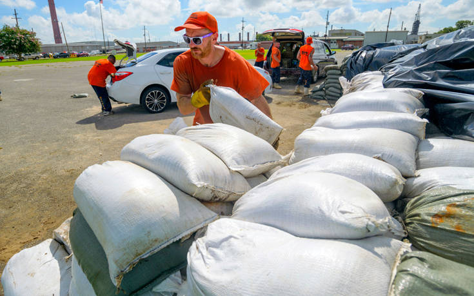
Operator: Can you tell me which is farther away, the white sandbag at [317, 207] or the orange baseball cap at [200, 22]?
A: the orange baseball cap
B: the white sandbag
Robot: A
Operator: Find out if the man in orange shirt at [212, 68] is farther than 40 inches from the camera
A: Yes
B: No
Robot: A
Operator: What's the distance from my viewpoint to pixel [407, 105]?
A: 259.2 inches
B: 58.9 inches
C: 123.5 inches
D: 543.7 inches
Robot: B
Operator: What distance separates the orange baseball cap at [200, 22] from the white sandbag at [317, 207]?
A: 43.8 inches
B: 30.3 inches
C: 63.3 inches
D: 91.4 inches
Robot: A
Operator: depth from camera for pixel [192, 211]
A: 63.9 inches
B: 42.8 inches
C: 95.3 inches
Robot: B
